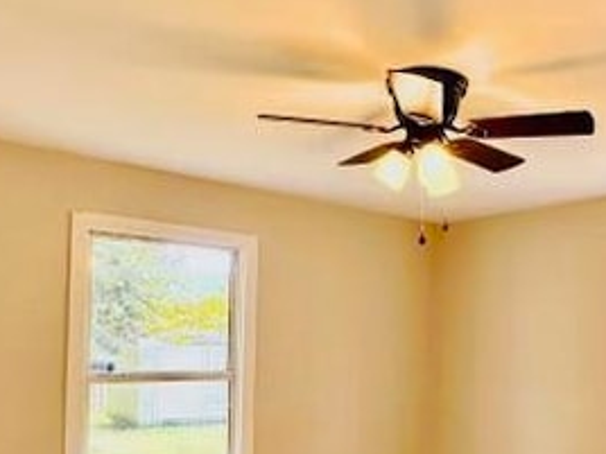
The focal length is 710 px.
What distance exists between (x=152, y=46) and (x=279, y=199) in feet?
6.65

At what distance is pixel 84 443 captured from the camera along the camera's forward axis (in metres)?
3.44

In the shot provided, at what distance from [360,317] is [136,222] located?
153 centimetres

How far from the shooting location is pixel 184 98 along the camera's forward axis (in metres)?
2.68

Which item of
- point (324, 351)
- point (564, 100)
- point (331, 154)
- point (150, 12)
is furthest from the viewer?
point (324, 351)

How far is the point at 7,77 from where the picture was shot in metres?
2.60

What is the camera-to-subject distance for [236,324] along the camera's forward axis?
13.1ft

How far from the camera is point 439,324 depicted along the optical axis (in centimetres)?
477

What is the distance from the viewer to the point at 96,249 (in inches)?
143

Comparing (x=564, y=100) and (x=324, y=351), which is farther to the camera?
(x=324, y=351)

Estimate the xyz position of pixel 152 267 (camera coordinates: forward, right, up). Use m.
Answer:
(3.80, -0.75, -0.22)

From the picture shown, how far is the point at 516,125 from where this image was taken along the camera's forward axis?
203 cm

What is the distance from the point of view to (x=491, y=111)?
2621 mm

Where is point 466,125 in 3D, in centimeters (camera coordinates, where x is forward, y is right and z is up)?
(213, 50, 30)

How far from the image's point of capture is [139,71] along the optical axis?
2447 mm

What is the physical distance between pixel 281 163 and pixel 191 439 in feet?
5.05

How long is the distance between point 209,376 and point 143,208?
3.10 feet

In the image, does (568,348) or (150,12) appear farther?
(568,348)

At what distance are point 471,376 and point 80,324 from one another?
2409 mm

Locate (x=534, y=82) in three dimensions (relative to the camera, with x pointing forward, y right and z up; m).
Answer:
(2.29, 0.75, 0.46)

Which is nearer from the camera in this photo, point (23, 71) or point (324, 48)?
point (324, 48)

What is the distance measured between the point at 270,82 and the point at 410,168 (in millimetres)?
547

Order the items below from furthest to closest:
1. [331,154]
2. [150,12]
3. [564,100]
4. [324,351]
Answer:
[324,351], [331,154], [564,100], [150,12]
